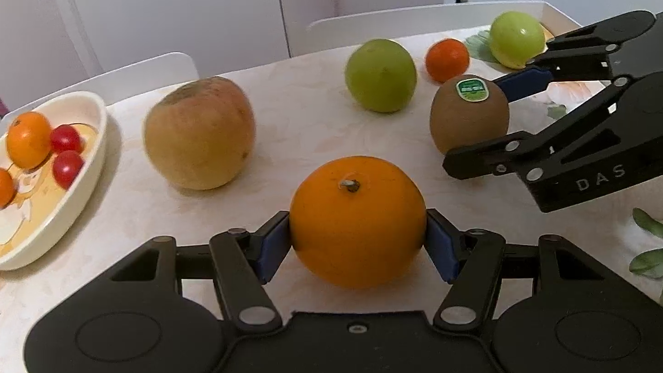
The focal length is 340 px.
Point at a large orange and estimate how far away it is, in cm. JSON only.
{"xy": [356, 214], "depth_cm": 12.2}
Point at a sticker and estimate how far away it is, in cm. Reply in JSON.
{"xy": [473, 90], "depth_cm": 18.7}
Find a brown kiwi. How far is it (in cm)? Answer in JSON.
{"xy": [458, 123], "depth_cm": 18.3}
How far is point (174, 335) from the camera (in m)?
0.05
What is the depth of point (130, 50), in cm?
104.0
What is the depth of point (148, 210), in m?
0.20
